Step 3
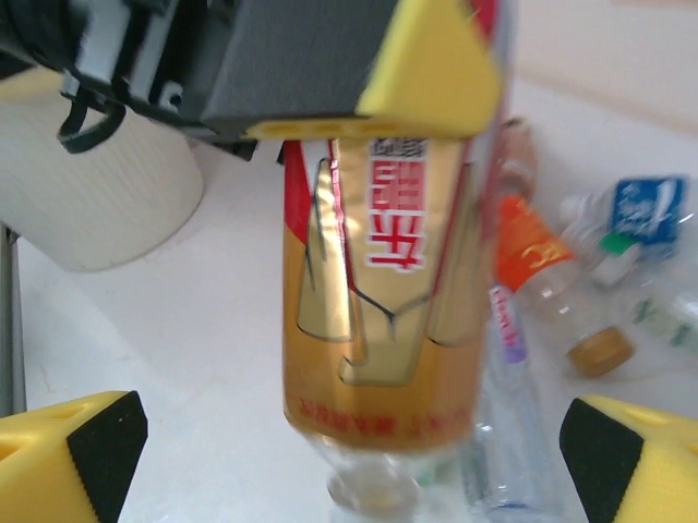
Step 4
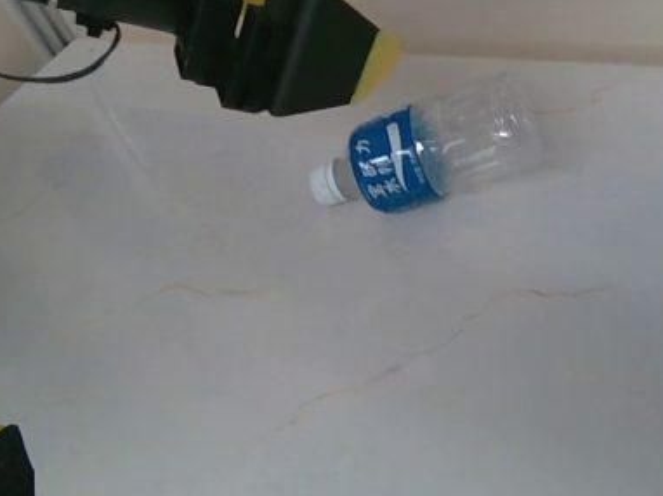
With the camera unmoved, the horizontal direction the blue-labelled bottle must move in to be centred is left.
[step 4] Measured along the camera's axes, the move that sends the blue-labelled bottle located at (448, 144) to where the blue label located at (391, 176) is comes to 0.037 meters left, 0.020 meters down and 0.003 meters forward.
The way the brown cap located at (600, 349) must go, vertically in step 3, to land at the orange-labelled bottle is up.
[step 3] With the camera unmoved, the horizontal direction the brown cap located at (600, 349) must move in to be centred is left.
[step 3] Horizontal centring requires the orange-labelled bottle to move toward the left.
